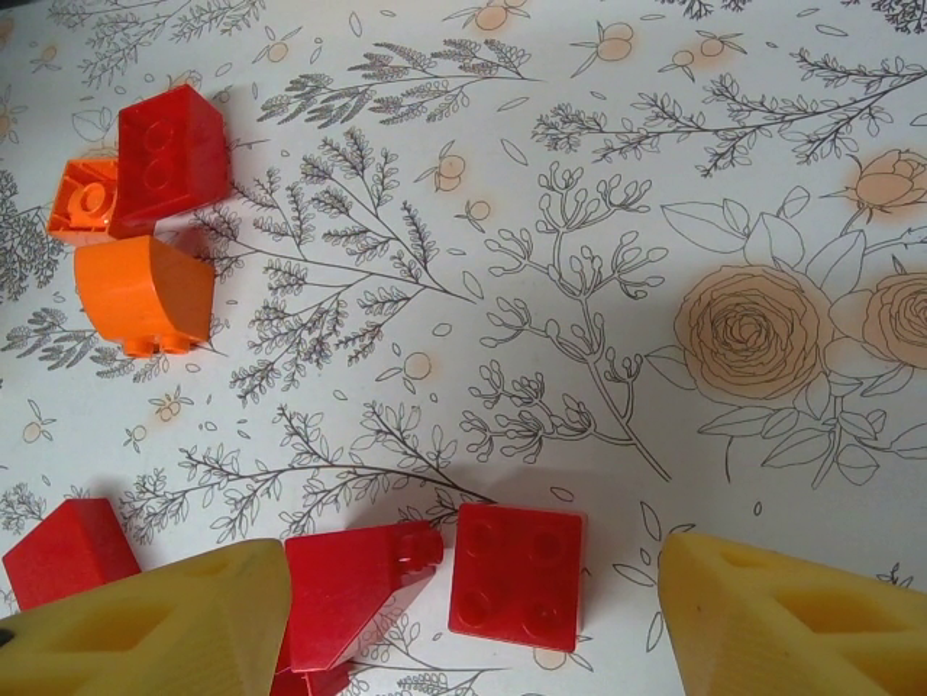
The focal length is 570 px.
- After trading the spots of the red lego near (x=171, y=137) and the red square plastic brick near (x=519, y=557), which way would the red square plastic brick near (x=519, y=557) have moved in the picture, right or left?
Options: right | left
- left
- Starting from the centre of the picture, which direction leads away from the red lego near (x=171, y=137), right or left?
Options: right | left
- right
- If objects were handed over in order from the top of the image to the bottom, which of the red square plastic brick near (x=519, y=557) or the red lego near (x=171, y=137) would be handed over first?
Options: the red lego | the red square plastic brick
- the red lego
